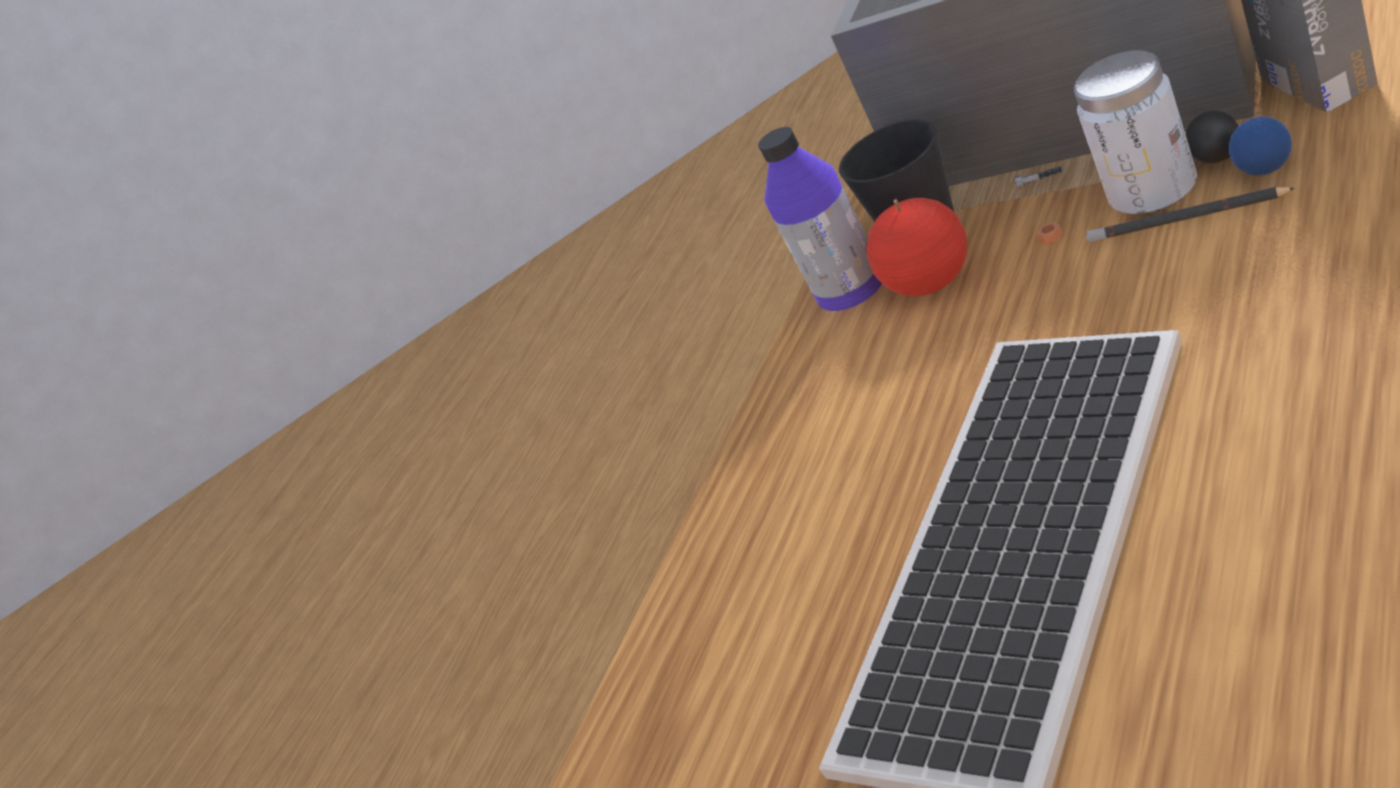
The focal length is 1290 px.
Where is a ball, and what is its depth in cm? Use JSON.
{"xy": [1210, 136], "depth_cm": 97.2}
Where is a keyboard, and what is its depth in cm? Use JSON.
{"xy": [1009, 571], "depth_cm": 76.5}
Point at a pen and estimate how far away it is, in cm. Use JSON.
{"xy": [1187, 213], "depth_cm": 95.7}
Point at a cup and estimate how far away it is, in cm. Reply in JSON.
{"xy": [891, 157], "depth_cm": 112.5}
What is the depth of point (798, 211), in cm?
102.8
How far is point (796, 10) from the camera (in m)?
3.588
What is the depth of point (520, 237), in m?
3.556
